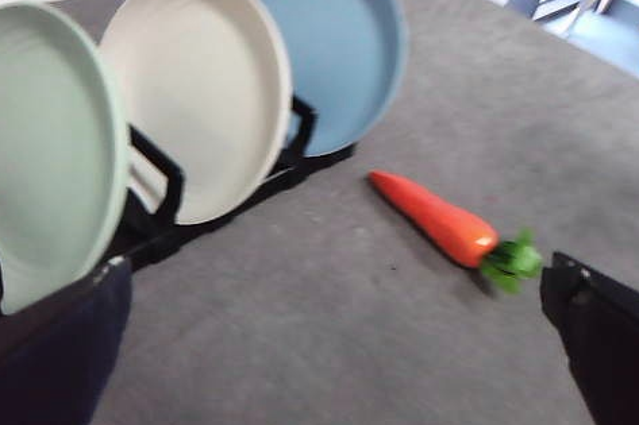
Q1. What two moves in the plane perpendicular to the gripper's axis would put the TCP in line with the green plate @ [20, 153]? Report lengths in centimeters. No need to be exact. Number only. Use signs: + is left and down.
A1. (22, 8)

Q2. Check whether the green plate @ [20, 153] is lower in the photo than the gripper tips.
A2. no

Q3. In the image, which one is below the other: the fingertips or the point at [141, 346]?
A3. the point at [141, 346]

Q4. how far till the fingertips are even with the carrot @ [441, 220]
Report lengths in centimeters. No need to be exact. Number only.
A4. 38

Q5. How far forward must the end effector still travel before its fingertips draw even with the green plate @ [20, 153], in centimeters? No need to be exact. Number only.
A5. 28

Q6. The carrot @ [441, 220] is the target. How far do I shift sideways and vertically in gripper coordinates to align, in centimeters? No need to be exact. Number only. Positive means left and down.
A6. (-9, 18)

